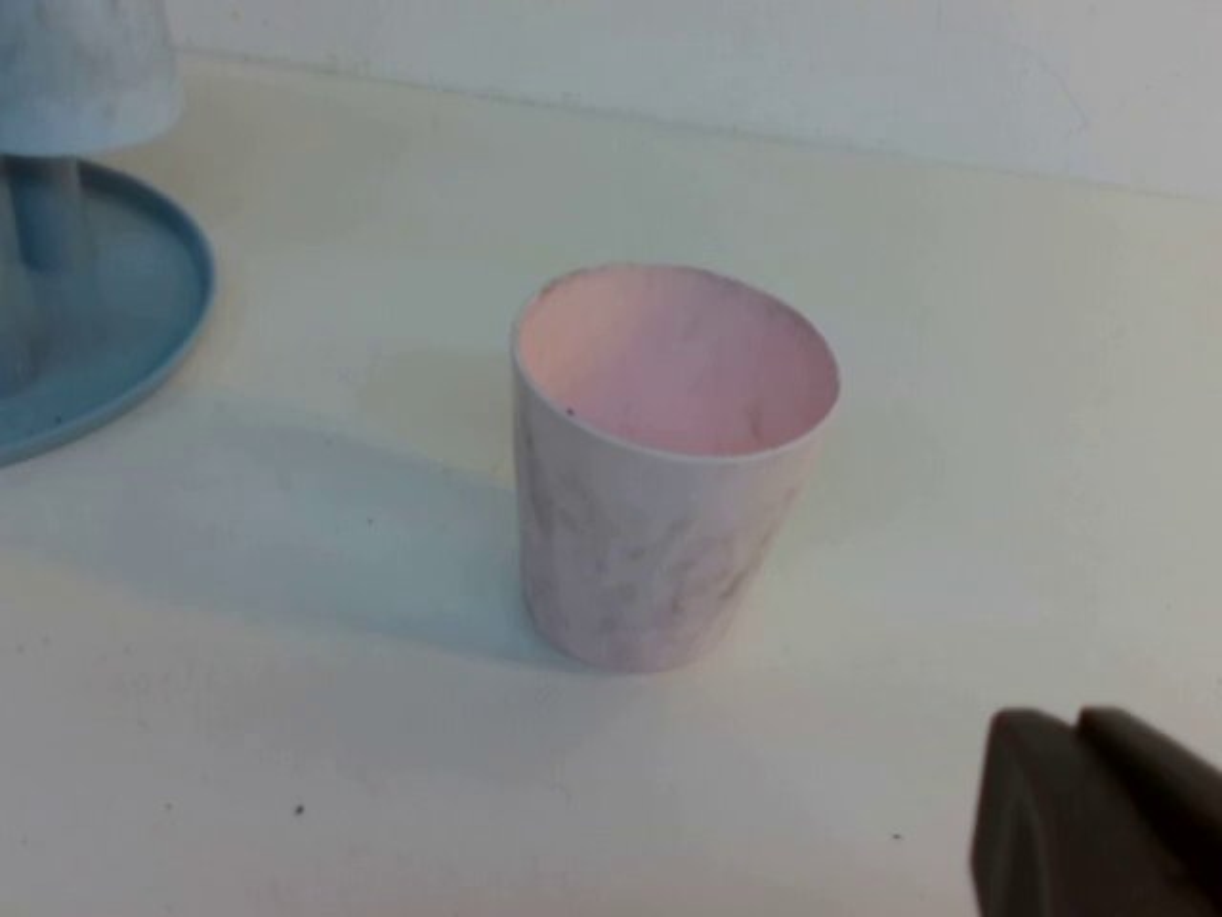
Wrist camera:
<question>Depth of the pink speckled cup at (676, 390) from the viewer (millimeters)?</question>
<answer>322 mm</answer>
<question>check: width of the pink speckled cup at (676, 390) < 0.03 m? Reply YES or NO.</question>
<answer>NO</answer>
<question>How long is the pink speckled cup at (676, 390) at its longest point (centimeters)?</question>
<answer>10.6 cm</answer>
